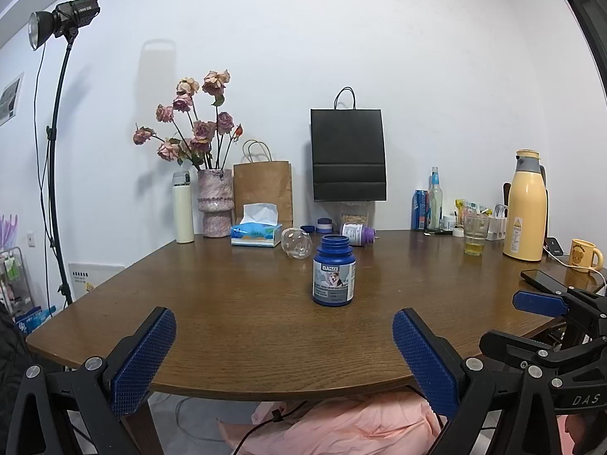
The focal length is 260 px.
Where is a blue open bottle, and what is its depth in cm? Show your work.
Position in the image: (333, 276)
Edge pixels: (333, 307), (335, 234)
Size in pixels = sqrt((335 - 333)^2 + (307 - 234)^2) = 73 px
True size ≈ 10.6 cm
Depth = focal length * true size / size in pixels = 260 * 10.6 / 73 = 37.8 cm
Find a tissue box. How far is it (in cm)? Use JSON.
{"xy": [257, 231], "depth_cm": 72.6}
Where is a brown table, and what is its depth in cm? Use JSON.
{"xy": [244, 324], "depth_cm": 32.3}
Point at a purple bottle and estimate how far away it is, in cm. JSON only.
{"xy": [357, 235], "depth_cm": 70.1}
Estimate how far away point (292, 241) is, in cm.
60.8
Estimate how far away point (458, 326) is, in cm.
27.1
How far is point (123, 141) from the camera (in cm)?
91.0
